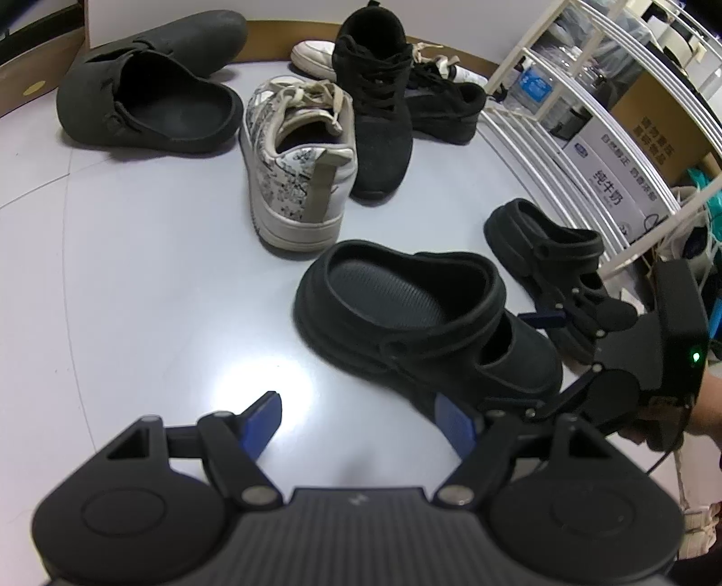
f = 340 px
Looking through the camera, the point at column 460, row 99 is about 42.2 cm away.
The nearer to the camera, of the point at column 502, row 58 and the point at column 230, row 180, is the point at column 230, row 180.
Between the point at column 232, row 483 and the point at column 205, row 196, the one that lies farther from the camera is the point at column 205, row 196.
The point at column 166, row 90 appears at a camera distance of 29.2 cm.
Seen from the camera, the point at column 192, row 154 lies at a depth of 33.6 cm.
